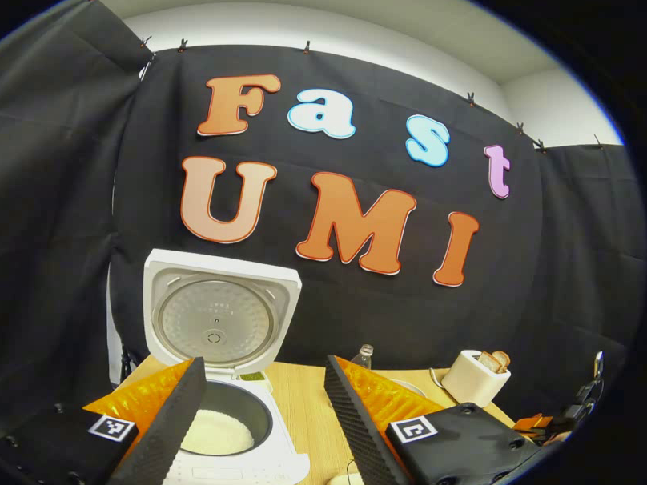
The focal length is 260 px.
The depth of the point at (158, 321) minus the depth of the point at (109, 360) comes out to -0.38 m.
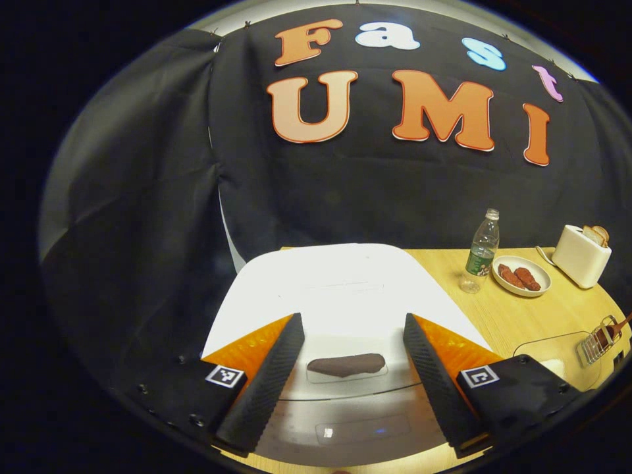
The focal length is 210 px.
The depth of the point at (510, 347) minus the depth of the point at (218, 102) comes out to -0.42 m.
